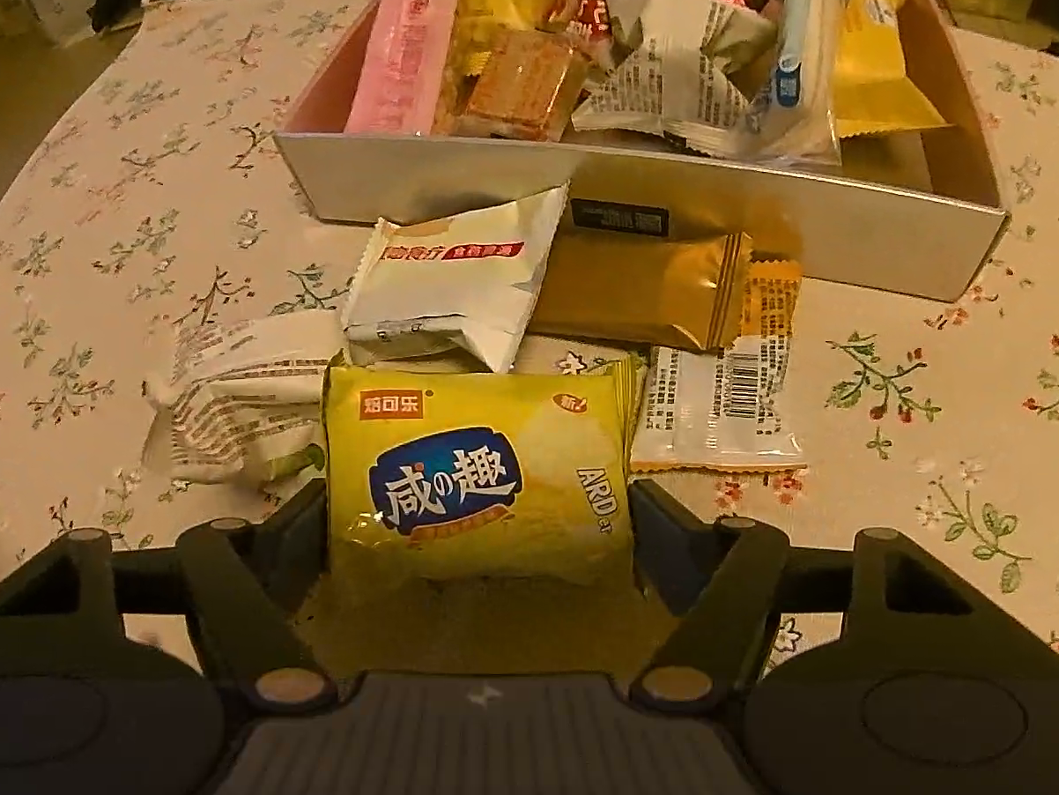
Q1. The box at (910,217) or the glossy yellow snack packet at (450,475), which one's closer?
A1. the glossy yellow snack packet

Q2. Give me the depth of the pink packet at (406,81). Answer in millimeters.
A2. approx. 240 millimeters

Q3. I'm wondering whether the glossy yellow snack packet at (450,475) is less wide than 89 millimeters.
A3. yes

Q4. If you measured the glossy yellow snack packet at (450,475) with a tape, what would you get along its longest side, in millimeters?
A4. approx. 60 millimeters

